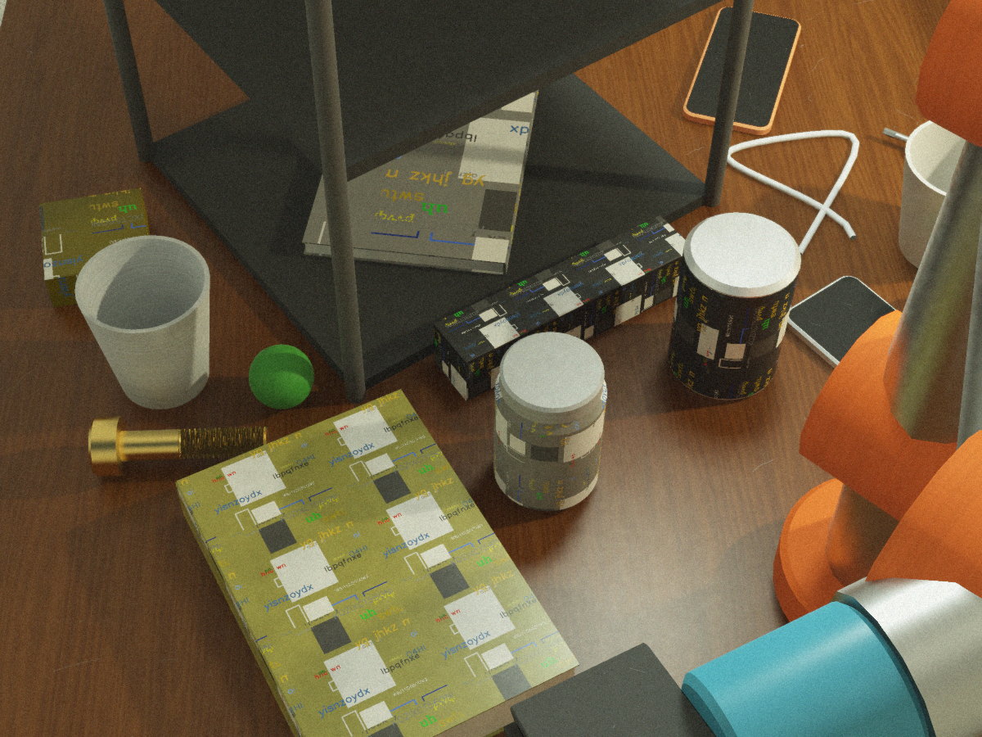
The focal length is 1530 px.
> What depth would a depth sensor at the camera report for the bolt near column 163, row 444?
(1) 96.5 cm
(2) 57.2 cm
(1) 96.5 cm
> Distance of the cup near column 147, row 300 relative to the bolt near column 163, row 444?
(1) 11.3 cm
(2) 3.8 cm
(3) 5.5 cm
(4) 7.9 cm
(1) 11.3 cm
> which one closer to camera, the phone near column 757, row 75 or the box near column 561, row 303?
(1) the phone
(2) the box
(2) the box
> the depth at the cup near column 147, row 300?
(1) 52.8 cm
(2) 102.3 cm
(2) 102.3 cm
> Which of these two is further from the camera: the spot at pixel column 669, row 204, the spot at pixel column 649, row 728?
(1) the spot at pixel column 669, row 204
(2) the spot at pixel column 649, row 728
(1) the spot at pixel column 669, row 204
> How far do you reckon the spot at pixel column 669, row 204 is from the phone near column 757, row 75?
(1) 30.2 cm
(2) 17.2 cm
(2) 17.2 cm
